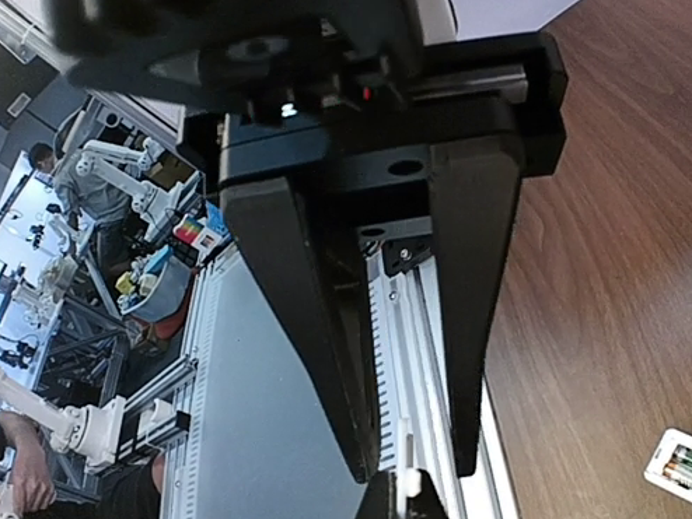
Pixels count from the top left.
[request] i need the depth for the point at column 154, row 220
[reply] about 1329 millimeters
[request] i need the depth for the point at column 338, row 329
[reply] about 109 millimeters
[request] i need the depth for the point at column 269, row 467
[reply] about 516 millimeters
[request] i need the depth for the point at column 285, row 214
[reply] about 103 millimeters
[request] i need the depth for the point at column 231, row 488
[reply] about 548 millimeters
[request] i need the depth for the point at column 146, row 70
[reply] about 49 millimeters
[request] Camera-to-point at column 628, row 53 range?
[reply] about 411 millimeters
